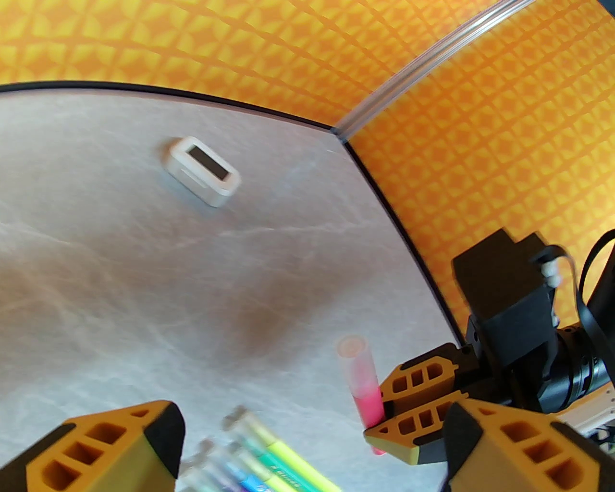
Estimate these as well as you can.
From the camera's viewpoint, the closer of pixel (x=202, y=388) and pixel (x=268, y=216) is pixel (x=202, y=388).
Measured from the camera, the farther of pixel (x=176, y=66) and pixel (x=512, y=205) is pixel (x=512, y=205).
Looking through the camera, pixel (x=136, y=257) is about 259 millimeters away.
The distance between the lens and pixel (x=373, y=18) is 457 millimeters.
Seen from the camera, pixel (x=571, y=188) lies at a depth of 509 millimeters.
As the crow flies, pixel (x=136, y=257) to pixel (x=512, y=205) is 717 millimeters.
